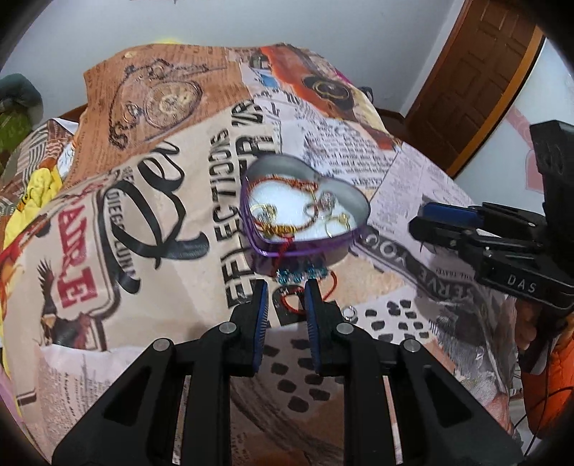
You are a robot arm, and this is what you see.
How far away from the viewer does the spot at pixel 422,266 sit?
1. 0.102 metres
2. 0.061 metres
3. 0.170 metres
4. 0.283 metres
3. 0.170 metres
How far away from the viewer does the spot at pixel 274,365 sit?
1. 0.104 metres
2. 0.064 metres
1. 0.104 metres
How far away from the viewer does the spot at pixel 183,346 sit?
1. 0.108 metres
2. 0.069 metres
2. 0.069 metres
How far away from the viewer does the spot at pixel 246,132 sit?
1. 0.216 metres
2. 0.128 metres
1. 0.216 metres
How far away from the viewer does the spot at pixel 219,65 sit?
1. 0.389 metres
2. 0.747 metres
1. 0.389 metres
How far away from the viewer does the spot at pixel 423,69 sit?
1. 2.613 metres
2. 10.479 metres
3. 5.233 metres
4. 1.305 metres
4. 1.305 metres
